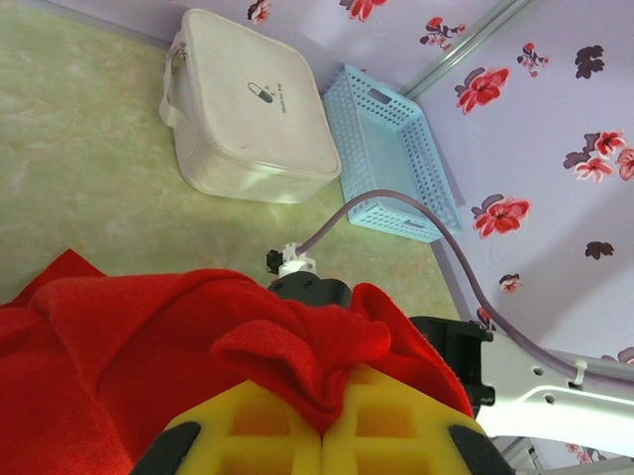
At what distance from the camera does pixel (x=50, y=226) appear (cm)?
roughly 38.9 cm

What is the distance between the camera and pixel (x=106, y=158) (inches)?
roughly 18.1 in

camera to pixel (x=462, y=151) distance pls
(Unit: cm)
roughly 86.2 cm

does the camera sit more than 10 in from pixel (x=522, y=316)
yes

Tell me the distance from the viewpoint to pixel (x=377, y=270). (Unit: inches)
roughly 27.2 in

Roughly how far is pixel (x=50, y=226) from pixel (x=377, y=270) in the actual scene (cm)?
roughly 48.8 cm

